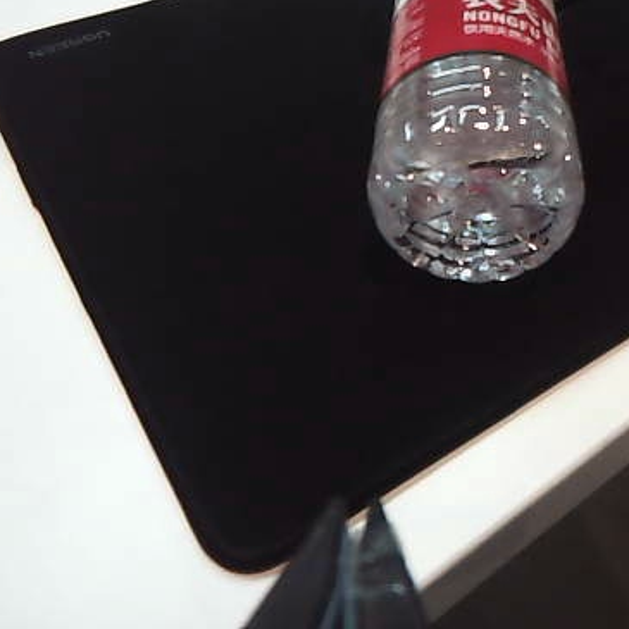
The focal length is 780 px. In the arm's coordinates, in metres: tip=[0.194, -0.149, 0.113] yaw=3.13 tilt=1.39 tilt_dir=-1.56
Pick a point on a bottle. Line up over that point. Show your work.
Bottle: pixel (476, 168)
Going straight down, the gripper lands: below the image
Offset right in the image ≈ 0.018 m
Offset up in the image ≈ 0.128 m
Image right, in the arm's axes = (cos(yaw), sin(yaw)) = (cos(3.13), sin(3.13)) = (-1.000, 0.012)
Image up, in the arm's axes = (-sin(yaw), cos(yaw)) = (-0.012, -1.000)
Move = offset right × image right + offset up × image up = 0.018 × (-1.000, 0.012) + 0.128 × (-0.012, -1.000) = (-0.020, -0.128) m
Goal = tip + move = (0.194, -0.149) + (-0.020, -0.128) = (0.174, -0.277) m
Length of the move = √((-0.020)² + (-0.128)²) = 0.130 m
Lined up before moving (within 0.02 m)? 0.130 ≥ 0.02, so no
